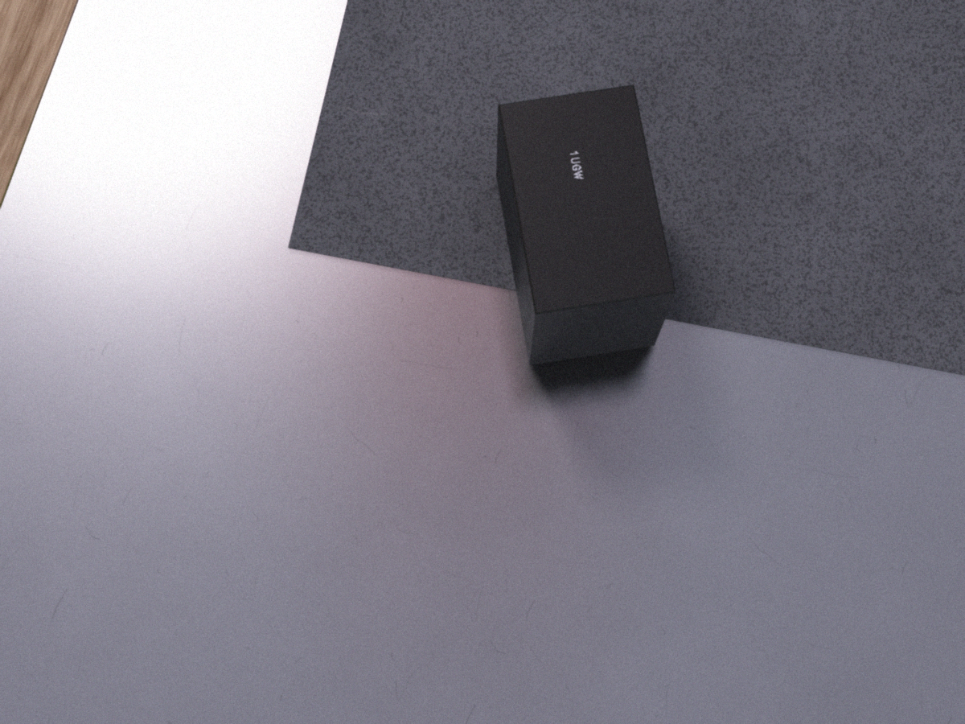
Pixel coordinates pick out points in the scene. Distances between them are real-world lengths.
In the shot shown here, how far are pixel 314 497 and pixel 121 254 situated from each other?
0.503ft

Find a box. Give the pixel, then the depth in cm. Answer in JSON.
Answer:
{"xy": [582, 224], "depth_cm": 67.1}

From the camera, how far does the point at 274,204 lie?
767 millimetres

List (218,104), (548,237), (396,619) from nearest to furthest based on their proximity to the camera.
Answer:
(548,237) < (396,619) < (218,104)

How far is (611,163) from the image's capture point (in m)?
0.68

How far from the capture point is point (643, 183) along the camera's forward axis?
2.217 feet

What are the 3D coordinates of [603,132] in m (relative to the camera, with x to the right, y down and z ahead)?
(0.053, -0.100, 0.682)

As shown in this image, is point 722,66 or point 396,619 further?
point 722,66

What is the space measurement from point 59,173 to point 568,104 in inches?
10.29

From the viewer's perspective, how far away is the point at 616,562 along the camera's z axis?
2.372 ft

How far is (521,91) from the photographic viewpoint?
2.562 feet

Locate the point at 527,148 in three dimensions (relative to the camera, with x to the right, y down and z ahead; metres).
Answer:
(0.020, -0.093, 0.680)

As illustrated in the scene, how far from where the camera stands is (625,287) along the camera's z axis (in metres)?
0.66

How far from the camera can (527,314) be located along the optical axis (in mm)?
707

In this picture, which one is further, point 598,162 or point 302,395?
point 302,395

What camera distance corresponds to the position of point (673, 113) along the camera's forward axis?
77.8 cm

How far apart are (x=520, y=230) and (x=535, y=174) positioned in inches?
1.02

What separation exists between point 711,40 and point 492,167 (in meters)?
0.13
